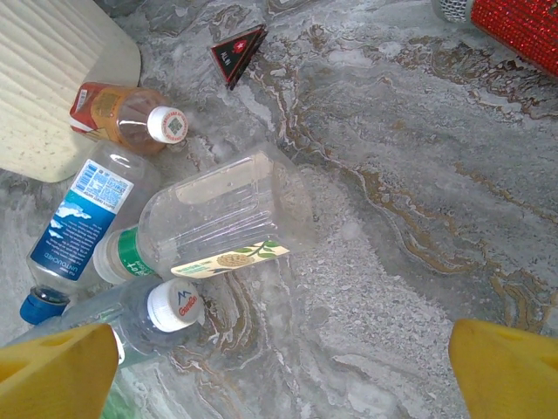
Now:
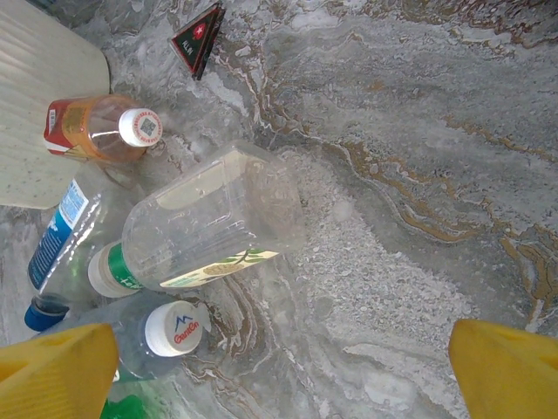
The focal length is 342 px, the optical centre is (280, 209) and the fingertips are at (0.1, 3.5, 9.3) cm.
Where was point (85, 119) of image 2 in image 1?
[117, 106]
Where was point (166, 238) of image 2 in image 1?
[187, 223]
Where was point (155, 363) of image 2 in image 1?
[155, 340]
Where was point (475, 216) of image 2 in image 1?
[470, 254]
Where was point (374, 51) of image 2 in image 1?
[400, 96]
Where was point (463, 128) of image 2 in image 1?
[470, 176]
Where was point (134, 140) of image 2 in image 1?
[160, 136]
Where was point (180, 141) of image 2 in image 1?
[203, 142]
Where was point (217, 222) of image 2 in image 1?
[242, 211]
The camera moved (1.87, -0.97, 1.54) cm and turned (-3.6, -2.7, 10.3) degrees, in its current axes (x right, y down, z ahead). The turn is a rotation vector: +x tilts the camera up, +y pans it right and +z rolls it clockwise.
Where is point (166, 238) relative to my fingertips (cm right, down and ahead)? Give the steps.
In image 1: (187, 223)
Lens distortion: small
Without the rotation = (187, 223) rotated by (3.6, 2.7, -10.3) degrees = (206, 216)
Shift in x = 206 - 166 = 40 px
Pixels from centre = 206 - 280 = -74 px
Depth = (focal length * move right - pixels from centre * move ahead) / shift = (342 * 1.87 - (-74) * 1.54) / 40 = (639.54 - (-113.96)) / 40 = 753.5 / 40 = 18.8 cm
Right of the camera = (x - centre x) * depth / focal length = (166 - 280) * 18.8 / 342 = -6.3 cm
Down from the camera = (y - centre y) * depth / focal length = (238 - 209) * 18.8 / 342 = 1.6 cm
From the fingertips = (right, down, depth) - fingertips = (-6.3, 1.6, 18.8) - (0.1, 3.5, 9.3) = (-6.4, -1.9, 9.5) cm
Between the fingers? no
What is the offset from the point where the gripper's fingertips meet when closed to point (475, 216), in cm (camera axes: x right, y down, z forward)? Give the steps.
In image 1: (470, 254)
Lens distortion: small
Without the rotation = (470, 254) rotated by (3.6, 2.7, -10.3) degrees = (494, 196)
Shift in y = 196 - 216 = -20 px
Pixels from centre = 196 - 209 = -13 px
Depth = (focal length * move down - pixels from centre * move ahead) / shift = (342 * (-0.97) - (-13) * 1.54) / (-20) = (-331.74 - (-20.02)) / (-20) = -311.72 / (-20) = 15.6 cm
Right of the camera = (x - centre x) * depth / focal length = (475 - 280) * 15.6 / 342 = 8.9 cm
Down from the camera = (y - centre y) * depth / focal length = (216 - 209) * 15.6 / 342 = 0.3 cm
From the fingertips = (right, down, depth) - fingertips = (8.9, 0.3, 15.6) - (0.1, 3.5, 9.3) = (8.8, -3.2, 6.3) cm
Between the fingers? no
